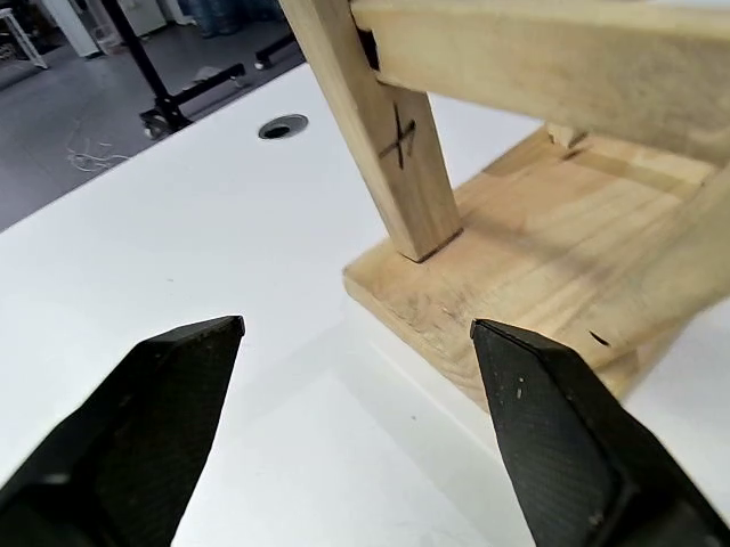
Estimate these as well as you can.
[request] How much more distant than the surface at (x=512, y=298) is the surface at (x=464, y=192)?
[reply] Roughly 5.5 cm.
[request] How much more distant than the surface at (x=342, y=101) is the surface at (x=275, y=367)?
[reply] Roughly 6.1 cm.
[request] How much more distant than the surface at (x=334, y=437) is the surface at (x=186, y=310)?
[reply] Roughly 7.1 cm.
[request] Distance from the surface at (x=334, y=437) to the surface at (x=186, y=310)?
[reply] Roughly 14.3 cm.
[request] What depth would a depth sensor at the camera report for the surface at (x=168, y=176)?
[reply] Roughly 36.6 cm.
